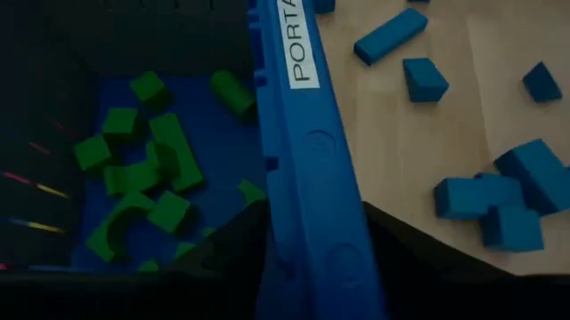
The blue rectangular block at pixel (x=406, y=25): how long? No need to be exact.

8 centimeters

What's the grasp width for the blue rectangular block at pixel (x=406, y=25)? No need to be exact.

3 centimeters

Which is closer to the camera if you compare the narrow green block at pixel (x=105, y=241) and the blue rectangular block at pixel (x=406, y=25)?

The narrow green block

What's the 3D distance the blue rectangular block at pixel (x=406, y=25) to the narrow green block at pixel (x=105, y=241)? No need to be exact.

35 centimeters

